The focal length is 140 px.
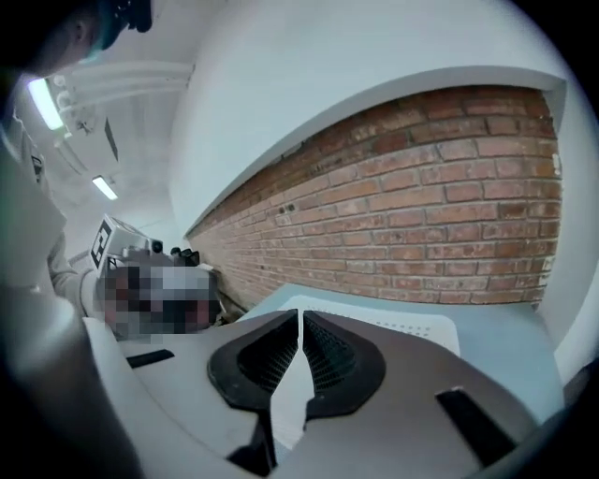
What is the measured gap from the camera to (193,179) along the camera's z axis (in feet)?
3.68

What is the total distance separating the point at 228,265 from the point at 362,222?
5.207 ft

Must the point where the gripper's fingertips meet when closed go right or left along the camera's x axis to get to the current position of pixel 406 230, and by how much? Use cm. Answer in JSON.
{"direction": "right", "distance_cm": 35.2}

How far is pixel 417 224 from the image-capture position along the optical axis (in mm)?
363

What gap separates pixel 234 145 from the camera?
22.06 inches

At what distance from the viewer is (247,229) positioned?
3.305 feet

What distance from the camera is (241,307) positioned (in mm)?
1999

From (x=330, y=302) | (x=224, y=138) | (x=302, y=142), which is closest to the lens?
(x=330, y=302)

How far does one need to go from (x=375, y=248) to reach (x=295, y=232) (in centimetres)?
38.4

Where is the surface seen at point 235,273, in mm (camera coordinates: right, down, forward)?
(-743, 368, 1543)

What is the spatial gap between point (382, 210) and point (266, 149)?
46.0 centimetres

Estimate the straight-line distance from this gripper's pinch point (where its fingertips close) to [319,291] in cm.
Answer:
66.2

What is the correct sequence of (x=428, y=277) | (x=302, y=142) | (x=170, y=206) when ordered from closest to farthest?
(x=428, y=277)
(x=302, y=142)
(x=170, y=206)

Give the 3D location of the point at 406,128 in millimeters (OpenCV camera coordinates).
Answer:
(310, -328, 283)

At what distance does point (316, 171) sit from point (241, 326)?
0.56 meters

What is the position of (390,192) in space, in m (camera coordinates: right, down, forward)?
(0.287, -0.157, 0.386)

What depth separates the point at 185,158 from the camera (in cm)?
115.0

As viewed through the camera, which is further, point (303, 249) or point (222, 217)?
point (222, 217)

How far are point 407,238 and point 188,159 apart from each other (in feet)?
5.95

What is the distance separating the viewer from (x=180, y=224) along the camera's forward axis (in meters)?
2.76

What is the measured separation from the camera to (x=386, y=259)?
0.47m

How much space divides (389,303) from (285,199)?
2.146 feet

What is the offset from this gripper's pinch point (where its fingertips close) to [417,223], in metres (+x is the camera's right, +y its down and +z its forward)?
(0.374, -0.112, 0.255)

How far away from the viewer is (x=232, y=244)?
129.2 cm

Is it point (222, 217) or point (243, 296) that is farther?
point (243, 296)

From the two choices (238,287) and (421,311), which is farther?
(238,287)

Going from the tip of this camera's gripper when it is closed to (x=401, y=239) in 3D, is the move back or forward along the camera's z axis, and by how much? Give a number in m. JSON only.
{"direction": "forward", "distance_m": 0.303}
